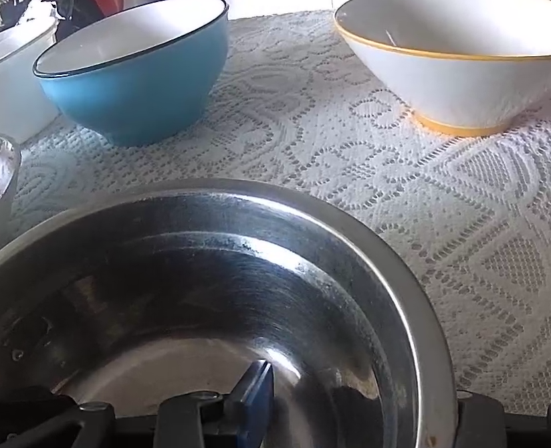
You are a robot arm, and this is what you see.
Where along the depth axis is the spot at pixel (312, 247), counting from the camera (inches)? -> 5.5 in from the camera.
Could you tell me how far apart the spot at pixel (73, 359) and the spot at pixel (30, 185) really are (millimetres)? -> My estimate is 204 mm.
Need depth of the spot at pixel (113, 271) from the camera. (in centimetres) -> It's 16.8 cm away.
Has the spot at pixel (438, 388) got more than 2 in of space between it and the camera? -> Yes
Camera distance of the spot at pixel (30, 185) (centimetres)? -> I'd say 32.4 cm.
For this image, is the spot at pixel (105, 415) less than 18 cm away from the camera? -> Yes
